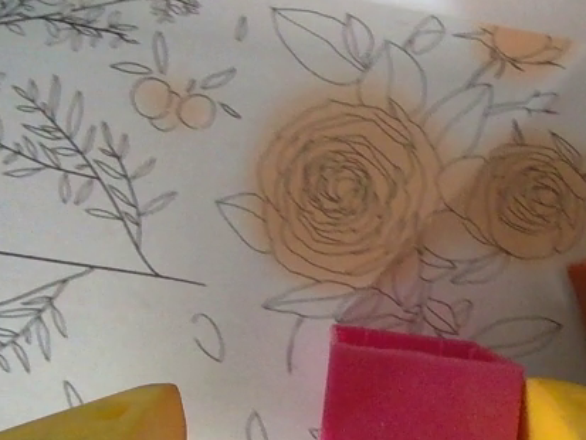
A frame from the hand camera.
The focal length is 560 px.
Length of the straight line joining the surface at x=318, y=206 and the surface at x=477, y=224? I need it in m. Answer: Approximately 0.036 metres.
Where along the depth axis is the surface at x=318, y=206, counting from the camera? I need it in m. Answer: Approximately 0.123 metres.
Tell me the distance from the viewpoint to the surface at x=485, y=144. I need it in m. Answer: Approximately 0.122 metres.
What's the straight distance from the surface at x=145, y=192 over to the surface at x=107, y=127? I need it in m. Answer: Approximately 0.017 metres.
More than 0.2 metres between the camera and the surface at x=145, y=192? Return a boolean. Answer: False
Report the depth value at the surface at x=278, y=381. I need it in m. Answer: Approximately 0.120 metres.
